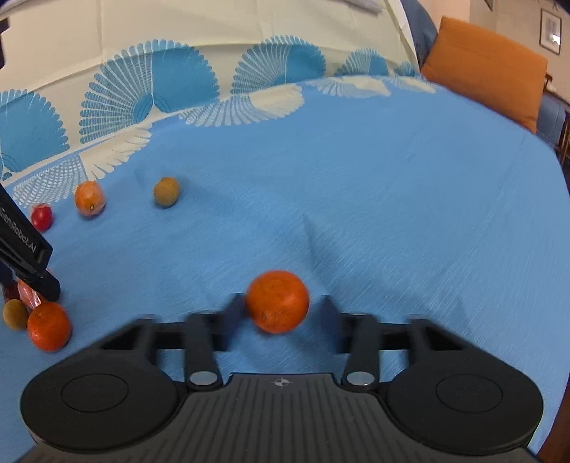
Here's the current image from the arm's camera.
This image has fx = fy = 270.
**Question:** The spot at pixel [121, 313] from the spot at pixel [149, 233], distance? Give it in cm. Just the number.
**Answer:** 7.5

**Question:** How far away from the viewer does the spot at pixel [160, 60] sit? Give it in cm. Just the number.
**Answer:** 35.0

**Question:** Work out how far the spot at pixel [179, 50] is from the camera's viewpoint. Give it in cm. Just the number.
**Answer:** 36.1

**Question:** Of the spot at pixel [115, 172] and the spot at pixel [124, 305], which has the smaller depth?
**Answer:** spot at pixel [124, 305]

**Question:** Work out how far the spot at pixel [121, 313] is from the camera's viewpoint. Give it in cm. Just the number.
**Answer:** 14.4

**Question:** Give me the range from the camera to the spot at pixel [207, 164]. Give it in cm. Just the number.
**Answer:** 27.5

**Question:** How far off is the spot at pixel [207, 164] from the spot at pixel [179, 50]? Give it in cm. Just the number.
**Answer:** 28.9

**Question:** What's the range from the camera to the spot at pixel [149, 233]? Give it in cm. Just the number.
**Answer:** 19.7

